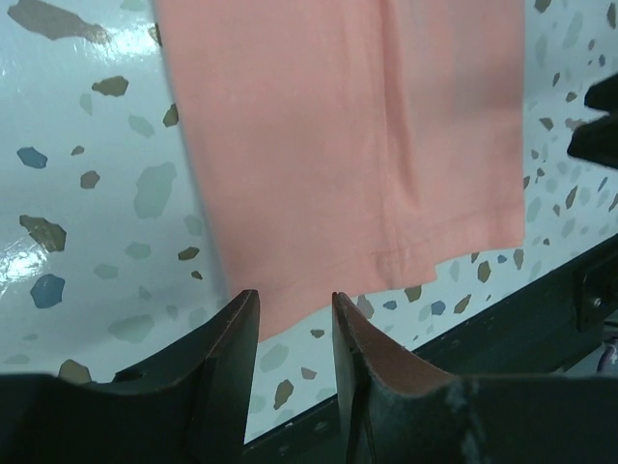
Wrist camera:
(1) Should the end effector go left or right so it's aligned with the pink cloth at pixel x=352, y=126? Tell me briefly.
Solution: Looks like right.
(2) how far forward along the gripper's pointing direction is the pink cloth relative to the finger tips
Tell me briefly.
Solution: 10.2 cm ahead.
